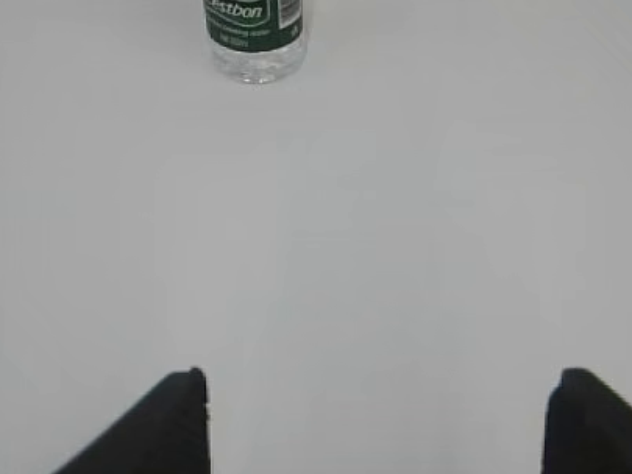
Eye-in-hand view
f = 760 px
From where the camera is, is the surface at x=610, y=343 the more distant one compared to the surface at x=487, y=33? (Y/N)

N.

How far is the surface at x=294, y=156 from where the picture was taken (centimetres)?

Looks like 43.0 cm.

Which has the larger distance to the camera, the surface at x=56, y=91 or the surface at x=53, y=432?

The surface at x=56, y=91 is further.

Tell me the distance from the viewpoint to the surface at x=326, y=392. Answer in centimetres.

34.5 cm from the camera.

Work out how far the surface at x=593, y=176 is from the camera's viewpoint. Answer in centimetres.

Somewhere near 42.2 cm.

